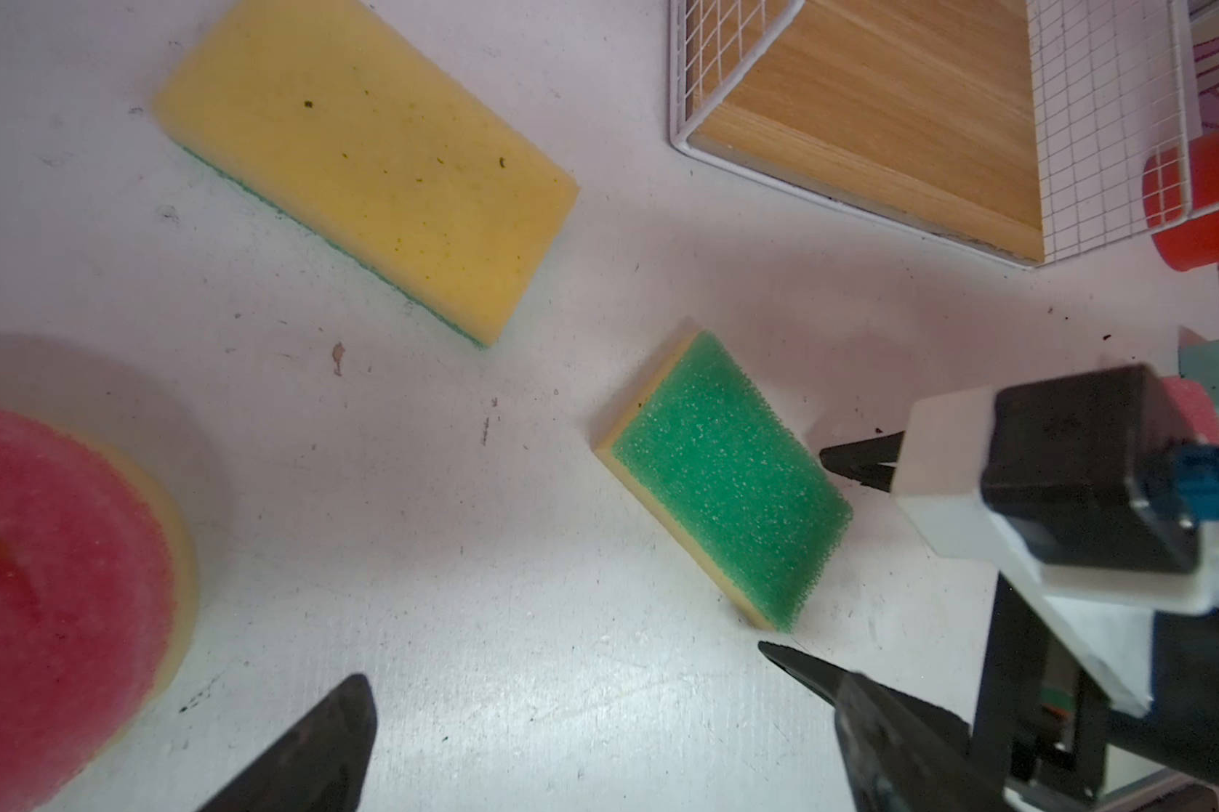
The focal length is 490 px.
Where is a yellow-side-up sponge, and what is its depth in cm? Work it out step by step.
Location: (369, 165)
Endpoints: (316, 232), (430, 61)
Size in pixels = sqrt((430 - 316)**2 + (232 - 61)**2) = 206 px
Real size ~ 7.0 cm
Depth = focal length * real size / size in pixels = 490 * 7.0 / 206 = 16.7 cm
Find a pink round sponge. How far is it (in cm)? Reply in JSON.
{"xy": [30, 603], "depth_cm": 10.9}
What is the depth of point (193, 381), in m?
0.15
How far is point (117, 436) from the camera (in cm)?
14.5
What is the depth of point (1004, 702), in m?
0.15
